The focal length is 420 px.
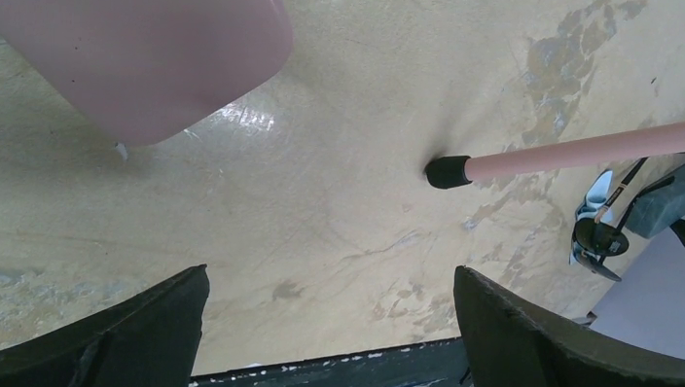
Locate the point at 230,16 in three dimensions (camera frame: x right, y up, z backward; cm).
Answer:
(-3.3, 5.3, -12.6)

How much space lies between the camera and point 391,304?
0.340m

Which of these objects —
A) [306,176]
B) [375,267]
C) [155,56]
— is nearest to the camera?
[155,56]

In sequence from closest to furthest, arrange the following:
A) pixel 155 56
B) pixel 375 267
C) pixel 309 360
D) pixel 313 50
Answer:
pixel 155 56
pixel 313 50
pixel 375 267
pixel 309 360

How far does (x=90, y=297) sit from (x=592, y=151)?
244mm

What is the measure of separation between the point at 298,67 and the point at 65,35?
0.296 feet

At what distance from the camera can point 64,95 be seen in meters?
0.119

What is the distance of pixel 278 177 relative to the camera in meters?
0.208

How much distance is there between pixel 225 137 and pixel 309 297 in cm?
13.6

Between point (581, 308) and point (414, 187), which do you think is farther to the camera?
point (581, 308)

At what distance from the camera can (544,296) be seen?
0.545 m

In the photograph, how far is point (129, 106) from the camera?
12.6cm

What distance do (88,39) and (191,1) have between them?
2.9cm

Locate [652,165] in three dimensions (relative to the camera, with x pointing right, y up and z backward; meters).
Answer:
(0.370, 0.033, -0.485)

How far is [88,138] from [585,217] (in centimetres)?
45.6

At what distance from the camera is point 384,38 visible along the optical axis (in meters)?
0.195

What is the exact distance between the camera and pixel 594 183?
0.420m

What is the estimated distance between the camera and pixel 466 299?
128 millimetres

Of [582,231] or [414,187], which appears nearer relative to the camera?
[414,187]

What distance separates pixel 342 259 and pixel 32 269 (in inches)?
6.37

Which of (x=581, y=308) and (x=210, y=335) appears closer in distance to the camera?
(x=210, y=335)

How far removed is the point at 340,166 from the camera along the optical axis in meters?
0.226

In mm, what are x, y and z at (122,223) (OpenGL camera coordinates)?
(-93, -13, -179)
